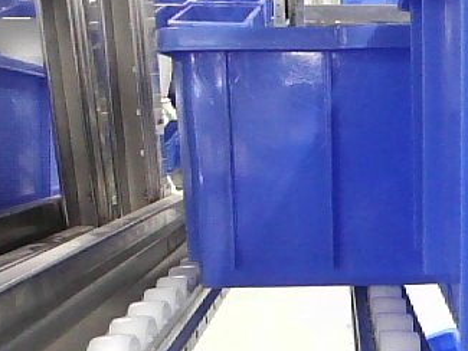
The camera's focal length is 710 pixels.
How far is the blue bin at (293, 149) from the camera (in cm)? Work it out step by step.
Real size ~ 18.1 cm
Edges: (283, 29), (305, 283)
Size in pixels = sqrt((305 - 283)**2 + (283 - 29)**2) = 255 px
Depth = focal length * real size / size in pixels = 710 * 18.1 / 255 = 50.4 cm
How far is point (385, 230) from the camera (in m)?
0.519
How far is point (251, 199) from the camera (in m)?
0.514
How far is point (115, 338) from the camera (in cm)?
44.2
